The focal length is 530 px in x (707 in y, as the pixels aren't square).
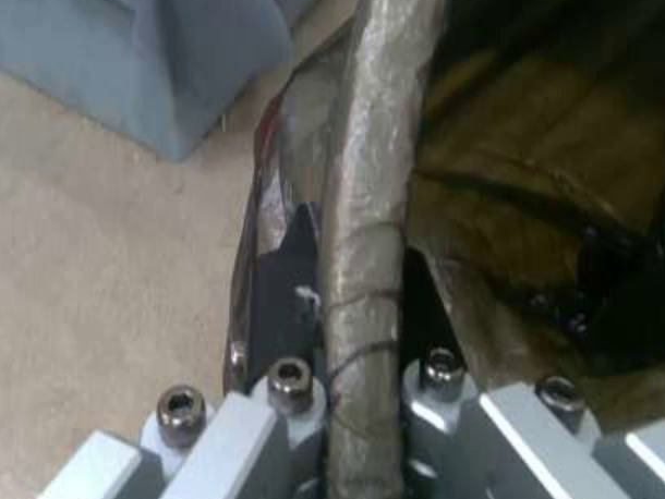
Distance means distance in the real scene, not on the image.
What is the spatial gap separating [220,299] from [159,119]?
19.1 cm

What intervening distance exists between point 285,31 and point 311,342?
49.5 centimetres

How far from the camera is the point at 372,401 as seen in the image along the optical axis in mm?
99

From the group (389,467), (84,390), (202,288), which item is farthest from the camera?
(202,288)

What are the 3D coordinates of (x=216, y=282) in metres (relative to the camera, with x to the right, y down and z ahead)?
(-0.129, 0.028, 0.582)

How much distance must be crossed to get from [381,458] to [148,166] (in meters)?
0.629

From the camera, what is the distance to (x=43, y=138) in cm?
67.6

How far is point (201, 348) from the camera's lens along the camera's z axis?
1.763 ft

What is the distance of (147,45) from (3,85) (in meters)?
0.351

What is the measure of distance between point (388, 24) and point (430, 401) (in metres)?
0.055

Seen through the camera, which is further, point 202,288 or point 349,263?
point 202,288

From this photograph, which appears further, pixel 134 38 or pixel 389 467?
pixel 134 38

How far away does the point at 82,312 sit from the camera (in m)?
0.544

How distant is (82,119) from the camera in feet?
2.296

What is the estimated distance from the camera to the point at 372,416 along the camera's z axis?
3.88 inches

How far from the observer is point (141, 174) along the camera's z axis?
0.656 metres

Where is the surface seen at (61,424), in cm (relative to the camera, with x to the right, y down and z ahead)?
(-25.6, 12.5, 47.7)

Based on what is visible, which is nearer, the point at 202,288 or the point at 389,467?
the point at 389,467

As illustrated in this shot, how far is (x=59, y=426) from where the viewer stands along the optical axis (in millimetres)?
476

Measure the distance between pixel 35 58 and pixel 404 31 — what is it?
72.2cm

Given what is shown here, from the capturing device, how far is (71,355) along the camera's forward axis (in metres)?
0.516

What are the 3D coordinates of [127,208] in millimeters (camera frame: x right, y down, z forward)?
(-250, -37, 625)

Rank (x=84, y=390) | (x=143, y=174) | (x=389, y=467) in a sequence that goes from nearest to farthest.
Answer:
1. (x=389, y=467)
2. (x=84, y=390)
3. (x=143, y=174)
